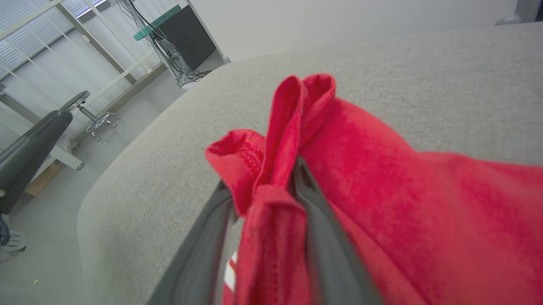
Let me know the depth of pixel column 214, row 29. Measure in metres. 0.949 metres.
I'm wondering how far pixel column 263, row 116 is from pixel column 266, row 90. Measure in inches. 2.9 inches.
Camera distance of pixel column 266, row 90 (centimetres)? 32.2 centimetres.
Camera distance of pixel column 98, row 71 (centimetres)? 231.5 centimetres.
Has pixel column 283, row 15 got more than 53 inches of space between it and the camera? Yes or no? No.
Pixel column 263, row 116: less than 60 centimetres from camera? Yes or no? Yes.
